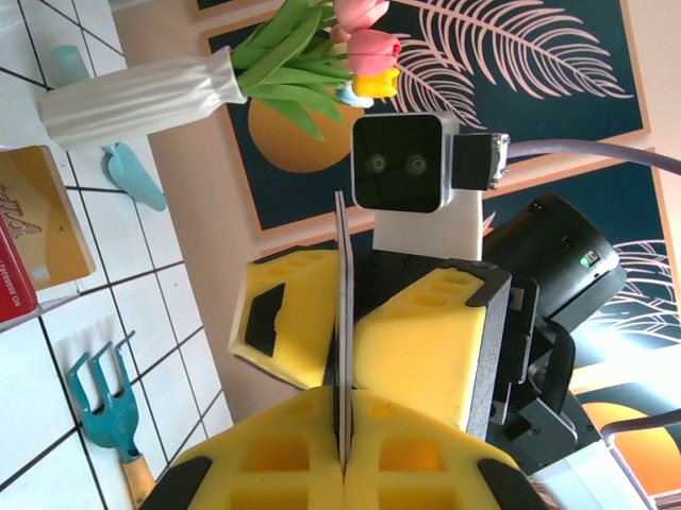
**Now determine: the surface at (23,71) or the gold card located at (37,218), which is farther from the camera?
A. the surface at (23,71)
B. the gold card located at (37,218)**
A

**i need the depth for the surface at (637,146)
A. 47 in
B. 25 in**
B

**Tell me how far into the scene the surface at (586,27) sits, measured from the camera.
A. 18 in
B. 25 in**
B

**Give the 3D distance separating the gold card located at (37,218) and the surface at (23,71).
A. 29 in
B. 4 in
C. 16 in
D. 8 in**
D

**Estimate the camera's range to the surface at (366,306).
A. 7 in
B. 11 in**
A

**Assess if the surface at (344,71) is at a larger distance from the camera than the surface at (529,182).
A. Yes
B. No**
B

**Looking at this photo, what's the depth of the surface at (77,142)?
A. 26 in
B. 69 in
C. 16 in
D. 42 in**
C

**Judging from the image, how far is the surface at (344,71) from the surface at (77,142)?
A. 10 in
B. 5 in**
A

